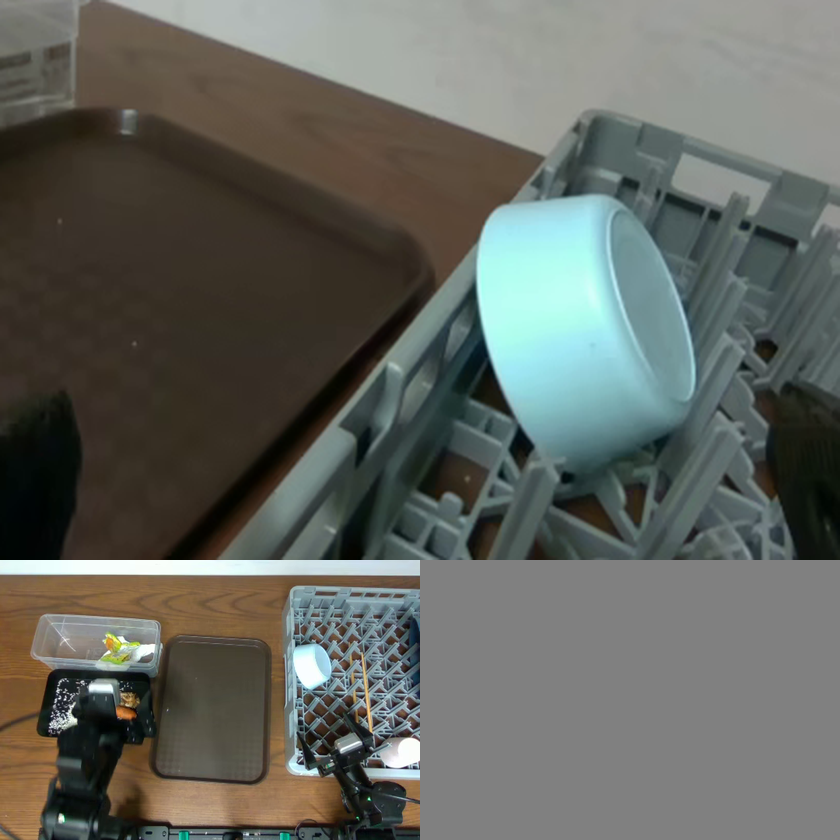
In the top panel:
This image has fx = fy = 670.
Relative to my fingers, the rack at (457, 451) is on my right.
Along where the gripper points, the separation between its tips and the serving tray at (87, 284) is 0.234 meters.
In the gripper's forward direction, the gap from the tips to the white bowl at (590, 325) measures 0.132 meters.
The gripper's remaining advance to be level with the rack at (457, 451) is 0.161 meters.
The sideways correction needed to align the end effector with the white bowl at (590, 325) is 0.058 meters right.
